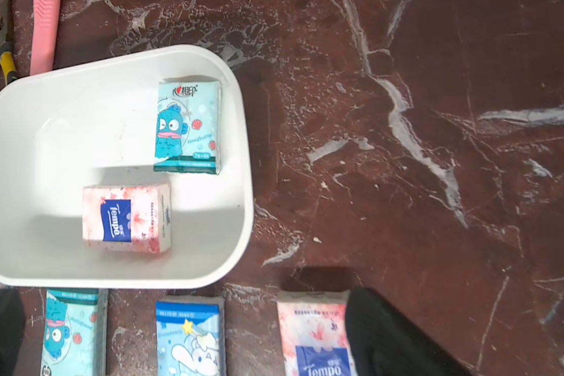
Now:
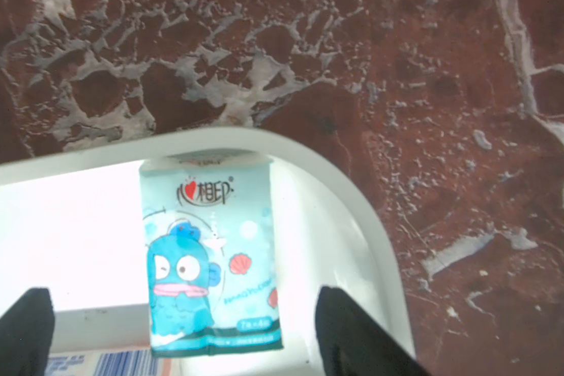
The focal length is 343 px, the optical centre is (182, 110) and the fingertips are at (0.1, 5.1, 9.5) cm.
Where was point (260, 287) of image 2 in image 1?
[205, 137]
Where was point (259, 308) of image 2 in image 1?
[204, 147]
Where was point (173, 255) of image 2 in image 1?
[167, 118]
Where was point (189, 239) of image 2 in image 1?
[175, 111]
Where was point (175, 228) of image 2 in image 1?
[170, 106]
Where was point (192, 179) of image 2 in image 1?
[180, 85]
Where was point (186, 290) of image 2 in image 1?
[171, 135]
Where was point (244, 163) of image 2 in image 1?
[203, 80]
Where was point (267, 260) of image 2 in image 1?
[210, 125]
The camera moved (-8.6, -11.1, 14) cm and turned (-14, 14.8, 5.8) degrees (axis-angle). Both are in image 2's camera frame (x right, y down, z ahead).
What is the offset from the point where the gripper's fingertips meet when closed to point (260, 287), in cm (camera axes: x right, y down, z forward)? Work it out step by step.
Same point in image 1: (205, 137)
Lens distortion: small
Corrected for the turn = (205, 137) rotated by (14, -14.8, -5.8) degrees = (113, 54)
Shift in y = 54 - 287 = -233 px
Pixels from centre = 54 - 110 = -56 px
Depth = (focal length * move down - pixels from centre * move ahead) / shift = (343 * (-11.1) - (-56) * 14) / (-233) = (-3807.3 - (-784)) / (-233) = -3023.3 / (-233) = 13.0 cm
Right of the camera ~ 3.0 cm
Down from the camera ~ 6.3 cm
From the fingertips = (right, down, depth) - fingertips = (3.0, 6.3, 13.0) - (0.1, 5.1, 9.5) = (2.9, 1.2, 3.5) cm
If I closed now, would that point be between the fingertips? no
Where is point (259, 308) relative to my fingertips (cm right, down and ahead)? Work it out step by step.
Same point in image 1: (204, 147)
Lens distortion: small
Corrected for the turn = (204, 147) rotated by (14, -14.8, -5.8) degrees = (114, 64)
Shift in y = 64 - 308 = -244 px
Pixels from centre = 64 - 110 = -46 px
Depth = (focal length * move down - pixels from centre * move ahead) / shift = (343 * (-11.1) - (-46) * 14) / (-244) = (-3807.3 - (-644)) / (-244) = -3163.3 / (-244) = 13.0 cm
Right of the camera ~ 2.9 cm
Down from the camera ~ 7.0 cm
From the fingertips = (right, down, depth) - fingertips = (2.9, 7.0, 13.0) - (0.1, 5.1, 9.5) = (2.8, 1.9, 3.5) cm
If I closed now, would that point be between the fingertips? no
